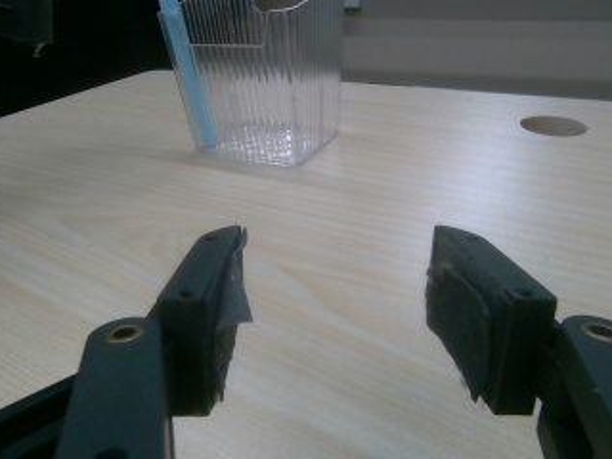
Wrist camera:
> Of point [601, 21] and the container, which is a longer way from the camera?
point [601, 21]
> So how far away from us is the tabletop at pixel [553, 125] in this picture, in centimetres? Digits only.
33.5
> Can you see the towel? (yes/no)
no
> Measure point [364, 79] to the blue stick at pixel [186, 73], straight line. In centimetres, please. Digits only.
142.2
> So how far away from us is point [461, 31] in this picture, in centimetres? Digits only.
135.7
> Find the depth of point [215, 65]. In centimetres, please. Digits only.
28.3
